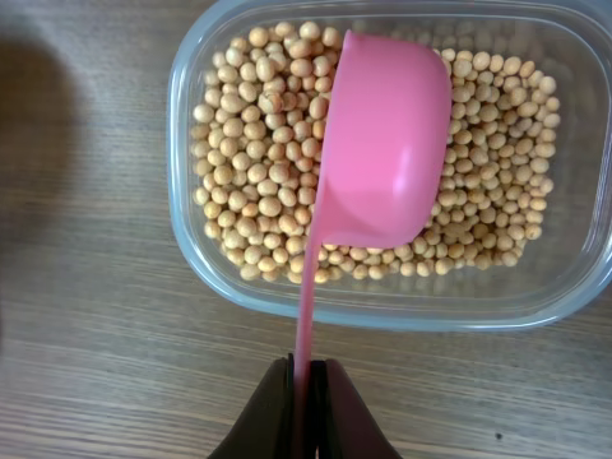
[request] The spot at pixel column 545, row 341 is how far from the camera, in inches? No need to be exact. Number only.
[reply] 8
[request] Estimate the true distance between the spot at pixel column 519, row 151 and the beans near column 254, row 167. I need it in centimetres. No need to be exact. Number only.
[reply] 11
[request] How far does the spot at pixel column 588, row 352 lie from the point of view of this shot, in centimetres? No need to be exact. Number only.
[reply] 21
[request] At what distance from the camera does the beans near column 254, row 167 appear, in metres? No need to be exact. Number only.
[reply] 0.15
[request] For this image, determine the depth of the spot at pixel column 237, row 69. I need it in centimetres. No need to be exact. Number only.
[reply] 15
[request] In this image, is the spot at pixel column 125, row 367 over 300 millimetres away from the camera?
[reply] No.
